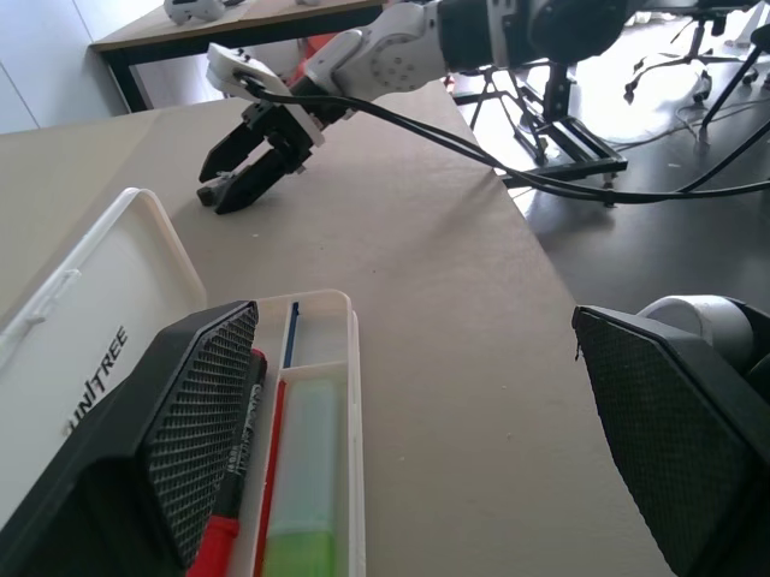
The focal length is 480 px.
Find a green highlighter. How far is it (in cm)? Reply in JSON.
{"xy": [301, 546], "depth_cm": 17.7}
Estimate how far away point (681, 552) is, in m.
0.07
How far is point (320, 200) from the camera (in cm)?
41.6
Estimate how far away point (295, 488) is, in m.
0.20
